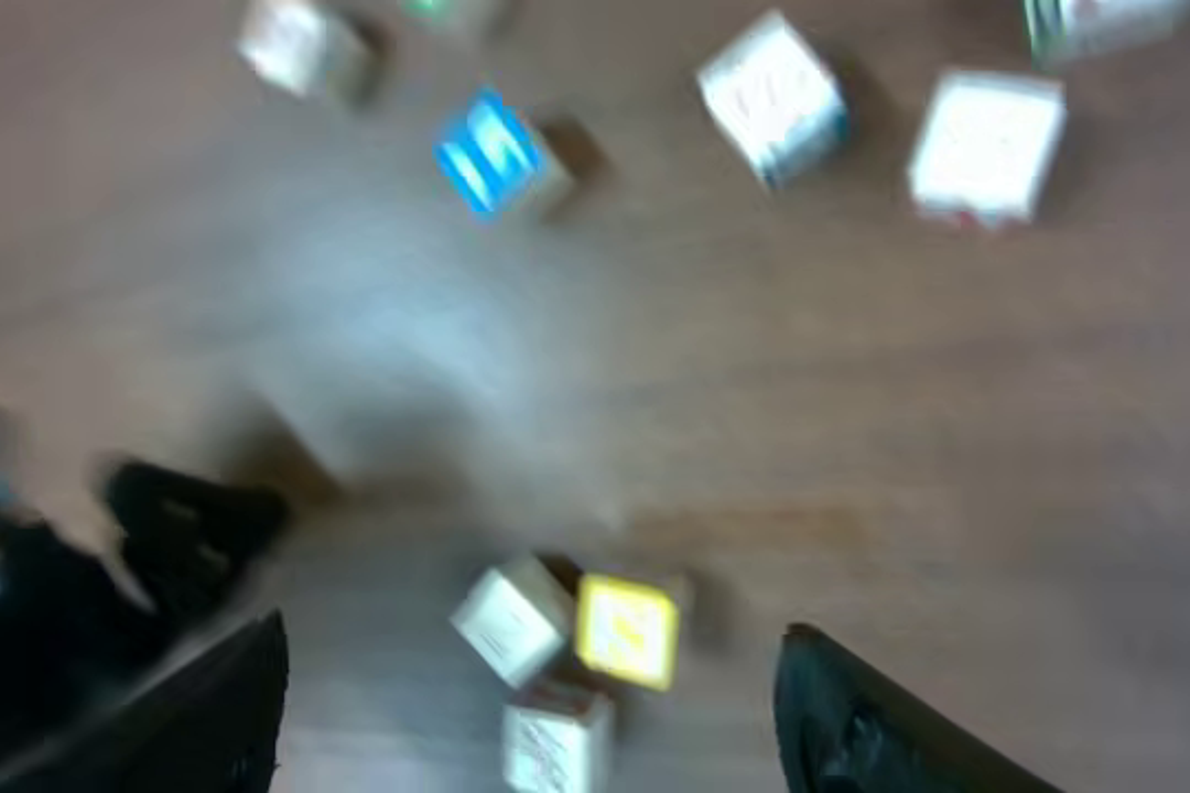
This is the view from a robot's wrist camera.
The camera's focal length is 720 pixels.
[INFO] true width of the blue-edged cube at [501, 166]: 3.5 centimetres
